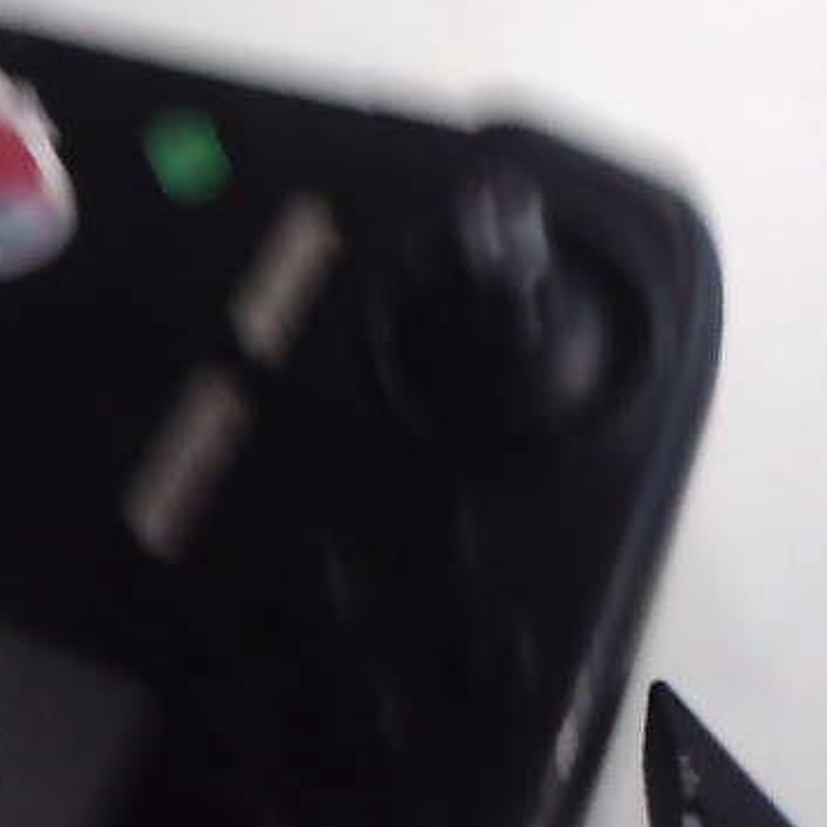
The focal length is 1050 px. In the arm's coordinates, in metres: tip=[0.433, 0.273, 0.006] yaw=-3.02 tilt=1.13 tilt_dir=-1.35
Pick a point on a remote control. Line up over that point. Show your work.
Remote control: at (296, 403)
Where the gripper would land: (386, 757)
Offset right in the image ≈ -0.005 m
Offset up in the image ≈ 0.032 m
Image right, in the arm's axes = (cos(yaw), sin(yaw)) = (cos(-3.02), sin(-3.02)) = (-0.993, -0.121)
Image up, in the arm's axes = (-sin(yaw), cos(yaw)) = (0.121, -0.993)
Move = offset right × image right + offset up × image up = -0.005 × (-0.993, -0.121) + 0.032 × (0.121, -0.993) = (0.009, -0.031) m
New position = tip + move = (0.433, 0.273) + (0.009, -0.031) = (0.442, 0.242) m
Length of the move = √(0.009² + (-0.031)²) = 0.032 m
Lined up before the move (within 0.02 m)? 0.032 ≥ 0.02, so no
